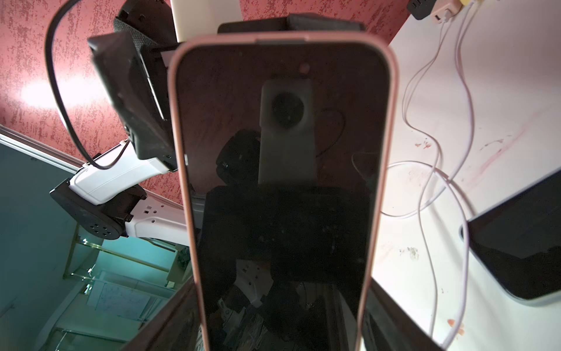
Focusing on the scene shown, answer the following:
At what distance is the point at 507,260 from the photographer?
171 millimetres

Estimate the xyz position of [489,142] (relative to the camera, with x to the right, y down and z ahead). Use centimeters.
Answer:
(24.7, -3.1, 22.7)

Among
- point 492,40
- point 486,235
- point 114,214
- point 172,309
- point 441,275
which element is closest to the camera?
point 172,309

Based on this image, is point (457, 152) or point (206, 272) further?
point (457, 152)

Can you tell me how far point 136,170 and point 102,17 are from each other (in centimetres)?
47.9

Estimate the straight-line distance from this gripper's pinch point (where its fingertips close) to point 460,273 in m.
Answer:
0.22

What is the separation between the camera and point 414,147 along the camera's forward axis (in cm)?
31.1

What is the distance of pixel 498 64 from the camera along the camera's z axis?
0.841 feet

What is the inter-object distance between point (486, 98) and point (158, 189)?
86.0 cm

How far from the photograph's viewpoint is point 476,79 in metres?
0.27

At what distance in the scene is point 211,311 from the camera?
8.7 centimetres

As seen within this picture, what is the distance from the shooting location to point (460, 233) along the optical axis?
210 millimetres

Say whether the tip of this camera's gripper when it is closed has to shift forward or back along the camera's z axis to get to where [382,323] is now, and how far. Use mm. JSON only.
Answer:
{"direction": "back", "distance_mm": 25}

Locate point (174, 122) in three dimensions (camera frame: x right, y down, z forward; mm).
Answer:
(-34, -15, 65)

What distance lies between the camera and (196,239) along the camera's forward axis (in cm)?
8.2

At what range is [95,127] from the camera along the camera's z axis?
0.61 m

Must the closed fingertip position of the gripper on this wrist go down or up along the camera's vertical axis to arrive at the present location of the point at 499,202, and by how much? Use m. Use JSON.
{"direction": "up", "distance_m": 0.022}

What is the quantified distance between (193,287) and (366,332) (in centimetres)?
7.5

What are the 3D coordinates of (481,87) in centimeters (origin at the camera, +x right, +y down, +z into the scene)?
(27.4, -10.5, 26.2)

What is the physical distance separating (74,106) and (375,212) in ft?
2.73

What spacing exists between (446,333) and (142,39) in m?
0.39

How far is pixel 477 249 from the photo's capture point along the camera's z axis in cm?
19.1

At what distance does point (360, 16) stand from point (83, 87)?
0.80 metres

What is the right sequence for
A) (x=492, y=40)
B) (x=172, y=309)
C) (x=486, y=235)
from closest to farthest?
(x=172, y=309) < (x=486, y=235) < (x=492, y=40)

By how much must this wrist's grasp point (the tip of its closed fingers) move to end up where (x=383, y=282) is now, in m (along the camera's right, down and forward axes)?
(0.141, 0.087, 0.165)

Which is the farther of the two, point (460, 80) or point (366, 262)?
point (460, 80)

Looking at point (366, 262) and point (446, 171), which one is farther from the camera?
point (446, 171)
